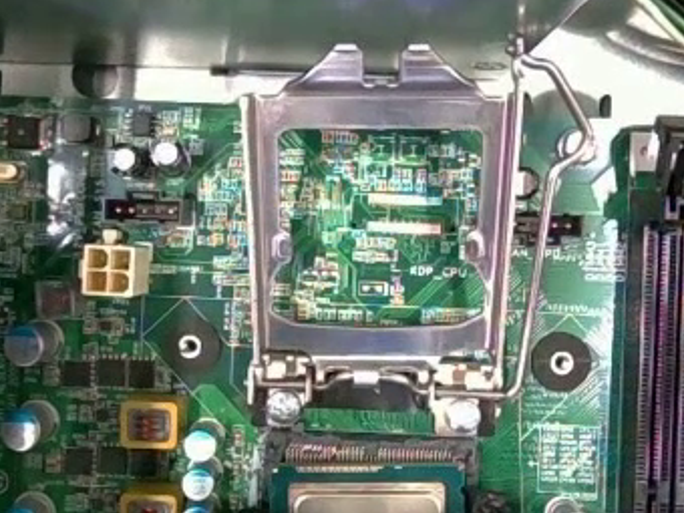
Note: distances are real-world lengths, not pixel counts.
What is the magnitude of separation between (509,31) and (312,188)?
0.168ft

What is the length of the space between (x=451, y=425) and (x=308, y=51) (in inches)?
3.09

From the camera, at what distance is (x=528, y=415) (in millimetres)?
163

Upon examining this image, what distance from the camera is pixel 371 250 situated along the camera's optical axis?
162mm

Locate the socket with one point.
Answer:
(367,449)

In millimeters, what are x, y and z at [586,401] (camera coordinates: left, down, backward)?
(-49, 29, -163)

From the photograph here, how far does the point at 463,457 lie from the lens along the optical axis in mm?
159

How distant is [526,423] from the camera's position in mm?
163

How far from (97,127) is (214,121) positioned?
0.079 ft

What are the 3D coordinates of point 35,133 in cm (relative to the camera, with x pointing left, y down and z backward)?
(6.3, -2.5, -16.0)

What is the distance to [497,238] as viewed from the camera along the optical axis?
14.6 cm

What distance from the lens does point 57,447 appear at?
0.532 ft

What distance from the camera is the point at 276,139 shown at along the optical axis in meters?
0.15

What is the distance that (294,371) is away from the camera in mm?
159

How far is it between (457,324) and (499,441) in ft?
0.09
